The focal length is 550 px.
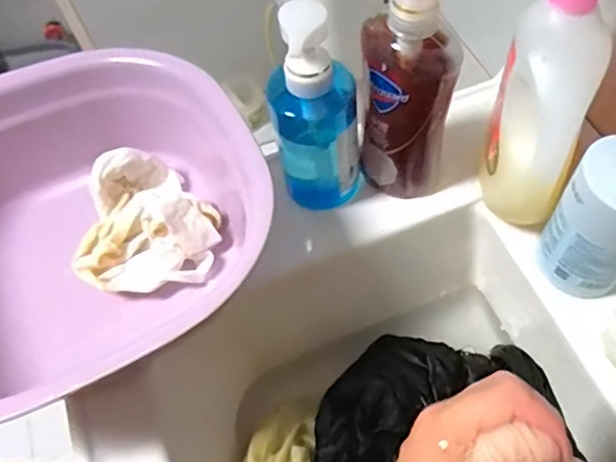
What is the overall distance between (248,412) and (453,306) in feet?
0.734

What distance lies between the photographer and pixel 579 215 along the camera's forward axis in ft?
1.246

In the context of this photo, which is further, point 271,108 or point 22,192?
point 22,192

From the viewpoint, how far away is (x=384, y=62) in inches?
16.30

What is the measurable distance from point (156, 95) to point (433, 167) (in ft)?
0.810

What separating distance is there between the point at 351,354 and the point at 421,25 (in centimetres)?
32.2

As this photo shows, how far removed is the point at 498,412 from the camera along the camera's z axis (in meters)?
0.252

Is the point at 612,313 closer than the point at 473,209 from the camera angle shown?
Yes

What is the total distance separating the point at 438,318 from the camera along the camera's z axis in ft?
1.862

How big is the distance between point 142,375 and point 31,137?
22.0 centimetres

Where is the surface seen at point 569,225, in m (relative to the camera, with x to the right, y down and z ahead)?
(0.197, -0.004, 0.394)

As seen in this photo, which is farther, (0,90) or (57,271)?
(57,271)

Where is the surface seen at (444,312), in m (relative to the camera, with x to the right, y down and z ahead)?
(0.142, 0.084, 0.567)

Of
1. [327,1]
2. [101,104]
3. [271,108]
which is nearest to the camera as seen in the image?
[271,108]

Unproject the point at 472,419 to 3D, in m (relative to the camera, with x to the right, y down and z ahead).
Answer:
(0.077, 0.087, 0.255)

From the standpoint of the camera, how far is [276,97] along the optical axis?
16.75 inches

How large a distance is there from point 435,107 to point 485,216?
14.4 centimetres

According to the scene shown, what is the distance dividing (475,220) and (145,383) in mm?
311

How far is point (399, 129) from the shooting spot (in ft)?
1.434

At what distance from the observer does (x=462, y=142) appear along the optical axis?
0.539m

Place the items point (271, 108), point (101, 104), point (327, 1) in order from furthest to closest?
point (327, 1)
point (101, 104)
point (271, 108)

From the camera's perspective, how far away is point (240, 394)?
517 millimetres

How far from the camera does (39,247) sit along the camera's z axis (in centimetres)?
53.1
